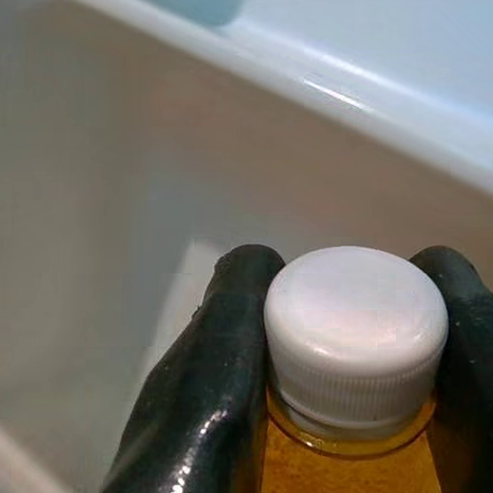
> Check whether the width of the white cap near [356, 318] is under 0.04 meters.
yes
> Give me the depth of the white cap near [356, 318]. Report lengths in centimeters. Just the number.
6.6
